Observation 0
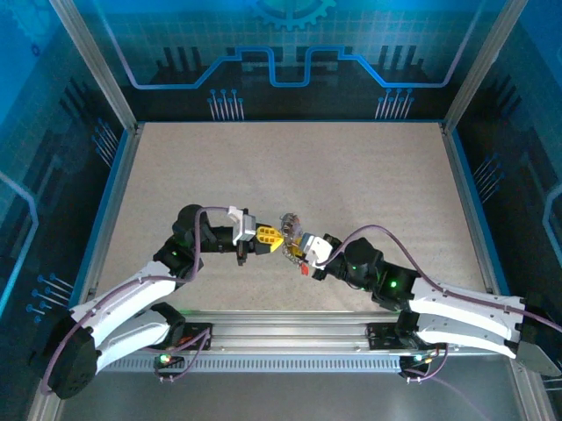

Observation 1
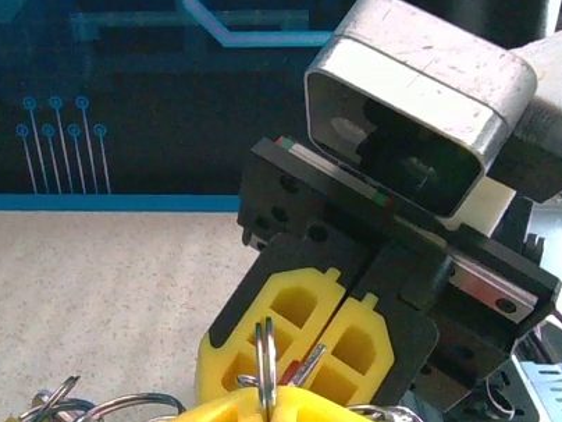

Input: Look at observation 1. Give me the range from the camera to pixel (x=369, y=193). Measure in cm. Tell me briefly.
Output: 16.5 cm from the camera.
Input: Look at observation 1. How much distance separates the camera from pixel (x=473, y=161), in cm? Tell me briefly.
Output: It's roughly 11.7 cm from the lens.
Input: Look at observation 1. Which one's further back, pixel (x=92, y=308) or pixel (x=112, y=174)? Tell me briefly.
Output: Probably pixel (x=112, y=174).
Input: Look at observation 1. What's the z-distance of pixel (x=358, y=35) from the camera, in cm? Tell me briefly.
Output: It's 12.2 cm away.
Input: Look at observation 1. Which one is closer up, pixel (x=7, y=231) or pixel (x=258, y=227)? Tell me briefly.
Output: That's pixel (x=258, y=227).
